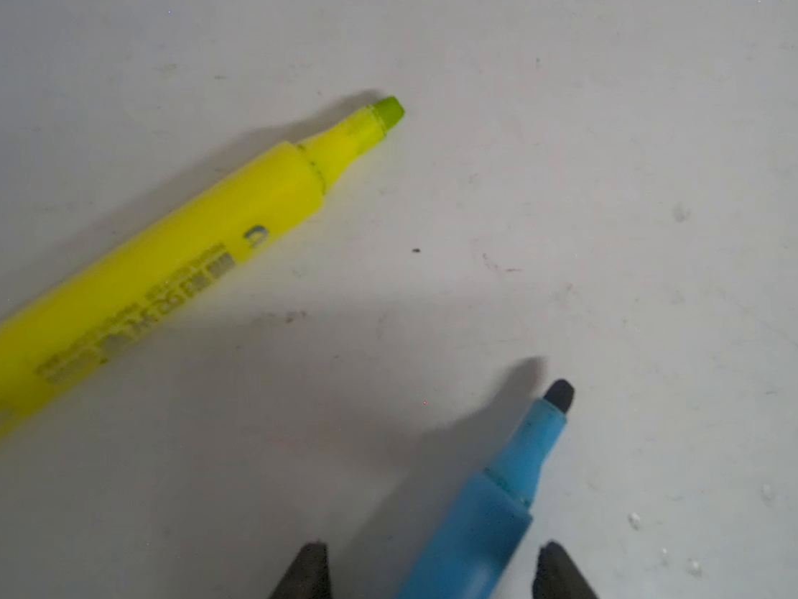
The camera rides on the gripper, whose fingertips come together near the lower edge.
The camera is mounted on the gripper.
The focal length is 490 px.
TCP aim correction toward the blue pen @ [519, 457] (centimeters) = 2.0 right; 1.3 up
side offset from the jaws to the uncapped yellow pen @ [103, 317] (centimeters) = 5.6 left
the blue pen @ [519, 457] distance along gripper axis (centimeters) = 1.4
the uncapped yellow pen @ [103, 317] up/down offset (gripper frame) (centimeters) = 4.5 up
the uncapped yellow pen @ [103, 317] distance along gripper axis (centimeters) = 1.3
